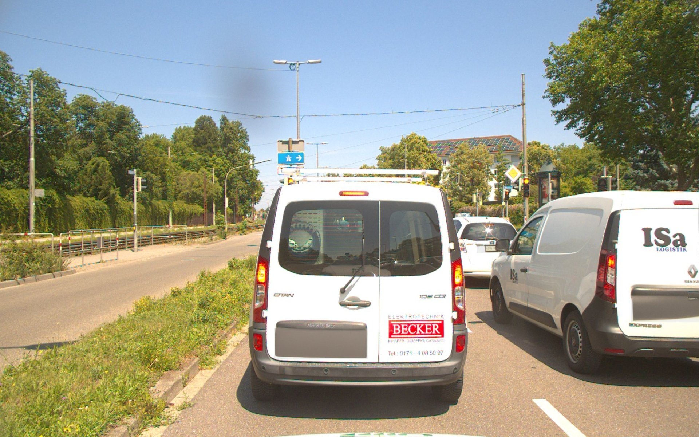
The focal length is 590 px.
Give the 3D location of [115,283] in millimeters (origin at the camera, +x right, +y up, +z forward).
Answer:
(-5699, -1551, 13958)

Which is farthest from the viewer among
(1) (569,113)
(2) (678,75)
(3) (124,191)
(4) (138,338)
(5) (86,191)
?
(3) (124,191)

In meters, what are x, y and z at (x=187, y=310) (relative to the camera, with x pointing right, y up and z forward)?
(-2.42, -1.31, 8.49)

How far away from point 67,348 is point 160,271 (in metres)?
11.6

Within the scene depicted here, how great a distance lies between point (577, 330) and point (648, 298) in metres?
0.84

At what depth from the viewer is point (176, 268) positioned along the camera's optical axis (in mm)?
18051

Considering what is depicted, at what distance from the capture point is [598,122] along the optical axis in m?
44.7

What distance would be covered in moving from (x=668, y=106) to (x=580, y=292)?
33862mm

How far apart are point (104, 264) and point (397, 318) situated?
18.0m

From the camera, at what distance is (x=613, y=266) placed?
5.28m

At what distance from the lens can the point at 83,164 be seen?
6399 centimetres

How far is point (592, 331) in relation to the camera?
5674mm

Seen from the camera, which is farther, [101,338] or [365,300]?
[101,338]

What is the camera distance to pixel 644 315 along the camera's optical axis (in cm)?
537

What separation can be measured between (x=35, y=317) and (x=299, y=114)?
2048 cm

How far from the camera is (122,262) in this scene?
2108 cm

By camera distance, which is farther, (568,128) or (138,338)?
(568,128)

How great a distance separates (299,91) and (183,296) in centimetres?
2032

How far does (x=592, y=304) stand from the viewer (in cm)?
570

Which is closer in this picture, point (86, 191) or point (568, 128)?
point (568, 128)

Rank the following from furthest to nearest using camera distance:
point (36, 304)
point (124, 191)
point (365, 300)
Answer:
point (124, 191) → point (36, 304) → point (365, 300)

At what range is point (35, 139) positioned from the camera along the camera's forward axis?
4155 cm

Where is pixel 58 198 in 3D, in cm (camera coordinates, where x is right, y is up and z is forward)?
(-2279, 118, 4508)
